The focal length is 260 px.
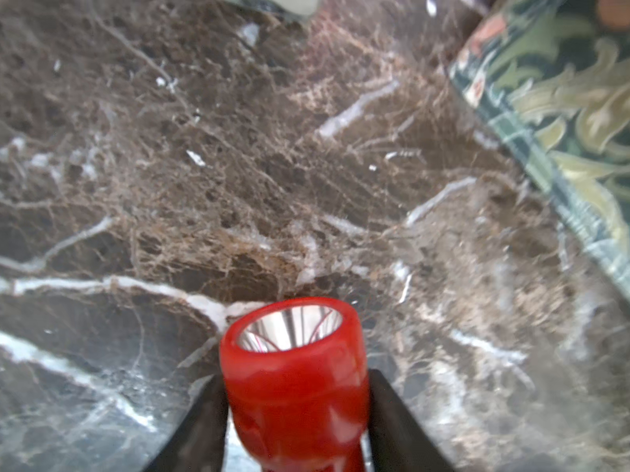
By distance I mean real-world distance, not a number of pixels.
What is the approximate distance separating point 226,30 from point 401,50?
0.243 ft

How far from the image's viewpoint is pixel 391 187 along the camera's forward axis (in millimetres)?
120

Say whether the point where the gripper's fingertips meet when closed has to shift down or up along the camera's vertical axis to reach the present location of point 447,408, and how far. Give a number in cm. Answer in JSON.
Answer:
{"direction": "down", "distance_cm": 2.8}

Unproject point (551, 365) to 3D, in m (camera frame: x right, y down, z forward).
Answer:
(0.125, 0.064, 0.151)

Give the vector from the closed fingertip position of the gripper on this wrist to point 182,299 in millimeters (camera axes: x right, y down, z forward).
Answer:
(-44, -27, 3)

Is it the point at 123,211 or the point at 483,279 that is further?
the point at 483,279

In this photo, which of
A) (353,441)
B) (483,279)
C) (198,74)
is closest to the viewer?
(353,441)

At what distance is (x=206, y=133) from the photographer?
0.098m

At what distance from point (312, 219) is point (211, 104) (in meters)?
0.057

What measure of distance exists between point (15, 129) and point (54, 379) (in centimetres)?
8.2

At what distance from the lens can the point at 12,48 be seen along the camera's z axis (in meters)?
0.080

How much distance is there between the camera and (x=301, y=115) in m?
0.108

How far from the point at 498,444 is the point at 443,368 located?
0.173 ft

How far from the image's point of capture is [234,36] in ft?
0.326

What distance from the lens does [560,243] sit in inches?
5.85

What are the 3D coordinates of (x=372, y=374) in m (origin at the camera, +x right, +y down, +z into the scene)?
(0.019, 0.044, 0.091)

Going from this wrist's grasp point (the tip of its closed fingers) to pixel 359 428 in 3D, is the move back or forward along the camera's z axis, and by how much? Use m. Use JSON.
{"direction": "back", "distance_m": 0.020}

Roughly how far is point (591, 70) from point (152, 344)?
0.631 feet

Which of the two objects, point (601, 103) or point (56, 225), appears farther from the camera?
point (601, 103)

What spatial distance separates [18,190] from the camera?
0.082 metres

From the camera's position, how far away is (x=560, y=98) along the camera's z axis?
124 mm

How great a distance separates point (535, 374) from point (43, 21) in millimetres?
255

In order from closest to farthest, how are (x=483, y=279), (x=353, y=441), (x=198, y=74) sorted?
(x=353, y=441) < (x=198, y=74) < (x=483, y=279)

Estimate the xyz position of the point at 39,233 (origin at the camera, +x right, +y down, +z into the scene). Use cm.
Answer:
(-9.5, -0.1, 8.4)

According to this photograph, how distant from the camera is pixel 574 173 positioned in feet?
0.459

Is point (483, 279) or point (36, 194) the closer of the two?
point (36, 194)

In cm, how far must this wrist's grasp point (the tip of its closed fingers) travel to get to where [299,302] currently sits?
2.7
